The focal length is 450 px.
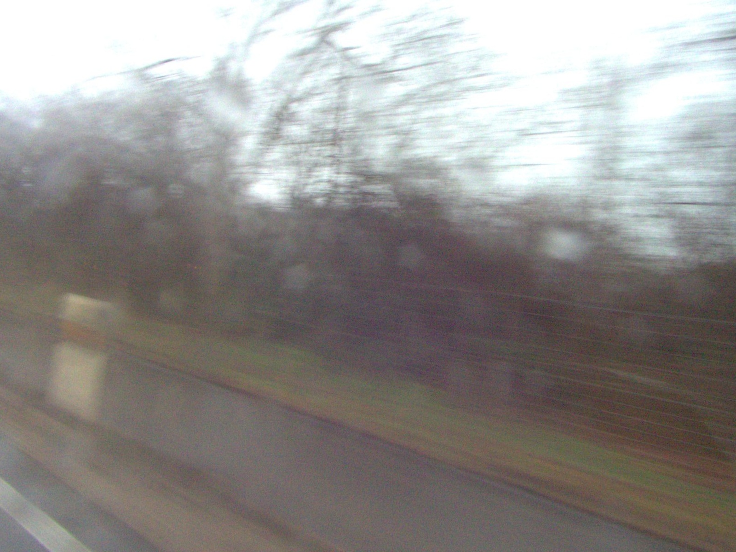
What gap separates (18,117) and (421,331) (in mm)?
14270

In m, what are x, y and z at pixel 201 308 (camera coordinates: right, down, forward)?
(-4.04, 0.77, 11.18)

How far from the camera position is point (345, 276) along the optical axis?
32.8 ft

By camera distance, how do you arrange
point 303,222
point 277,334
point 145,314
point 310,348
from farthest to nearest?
1. point 145,314
2. point 277,334
3. point 310,348
4. point 303,222

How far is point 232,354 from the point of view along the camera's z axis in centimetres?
902

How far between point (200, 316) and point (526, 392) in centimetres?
791

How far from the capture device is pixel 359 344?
9320 millimetres

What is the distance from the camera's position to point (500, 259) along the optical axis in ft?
26.7

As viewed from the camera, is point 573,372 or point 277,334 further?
point 277,334

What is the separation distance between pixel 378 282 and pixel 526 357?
4078 mm

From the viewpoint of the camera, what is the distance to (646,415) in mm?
6882

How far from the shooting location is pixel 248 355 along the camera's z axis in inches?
346

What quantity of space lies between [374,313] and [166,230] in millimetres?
7883

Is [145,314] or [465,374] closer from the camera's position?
[465,374]

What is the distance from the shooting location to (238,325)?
10.6 m

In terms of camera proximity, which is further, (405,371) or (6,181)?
(6,181)

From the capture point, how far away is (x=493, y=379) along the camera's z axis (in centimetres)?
845

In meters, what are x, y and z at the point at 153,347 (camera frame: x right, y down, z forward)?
(-4.07, 1.30, 8.72)

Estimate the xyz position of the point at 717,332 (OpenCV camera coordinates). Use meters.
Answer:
(5.22, 0.81, 6.60)

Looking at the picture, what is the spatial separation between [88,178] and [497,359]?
11645 mm

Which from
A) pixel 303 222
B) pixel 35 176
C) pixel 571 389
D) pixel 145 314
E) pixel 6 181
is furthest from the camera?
pixel 6 181

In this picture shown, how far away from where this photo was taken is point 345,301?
9.18 metres

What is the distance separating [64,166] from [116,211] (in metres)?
1.63
